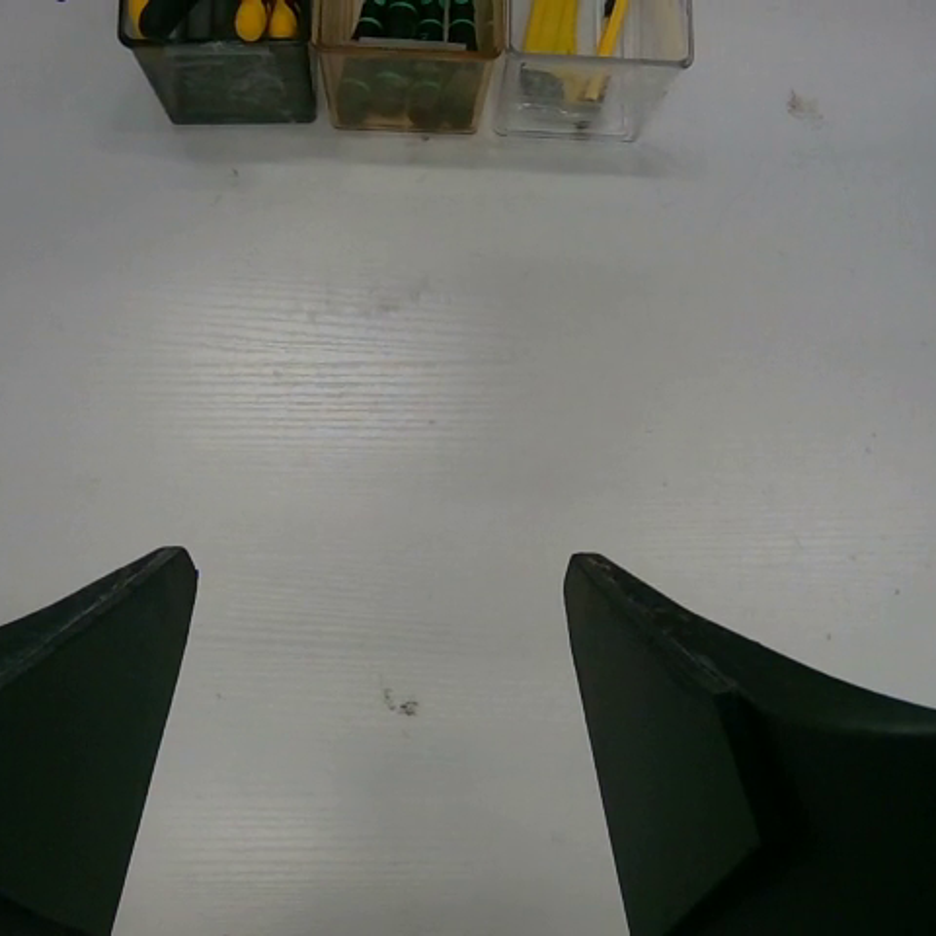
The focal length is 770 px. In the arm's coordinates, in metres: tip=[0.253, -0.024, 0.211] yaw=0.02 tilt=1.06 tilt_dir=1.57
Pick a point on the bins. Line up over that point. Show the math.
Bins: pixel (410, 94)
Where the gripper would land: (377, 594)
Offset right in the image ≈ 0.014 m
Offset up in the image ≈ 0.227 m
Image right, in the arm's axes = (cos(yaw), sin(yaw)) = (cos(0.02), sin(0.02)) = (1.000, 0.020)
Image up, in the arm's axes = (-sin(yaw), cos(yaw)) = (-0.020, 1.000)
Move = offset right × image right + offset up × image up = 0.014 × (1.000, 0.020) + 0.227 × (-0.020, 1.000) = (0.009, 0.227) m
Goal = tip + move = (0.253, -0.024) + (0.009, 0.227) = (0.262, 0.203) m
Distance to move = √(0.009² + 0.227²) = 0.227 m
Lined up before the move (within 0.02 m)? 0.227 ≥ 0.02, so no
